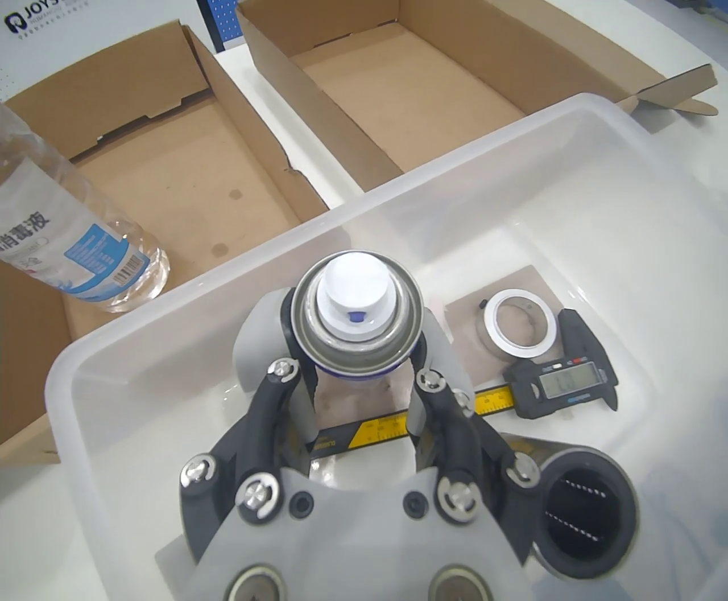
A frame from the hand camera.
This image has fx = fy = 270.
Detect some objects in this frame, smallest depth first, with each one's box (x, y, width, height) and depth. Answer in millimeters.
- silver metal ring: [235, 472, 45, 48], 62 mm
- black cylinder: [504, 436, 134, 143], 103 mm
- digital caliper: [503, 308, 115, 111], 169 mm
- silver metal ring: [476, 289, 81, 71], 184 mm
- open cardboard box: [0, 22, 326, 442], 278 mm
- open cardboard box: [237, 0, 480, 190], 290 mm

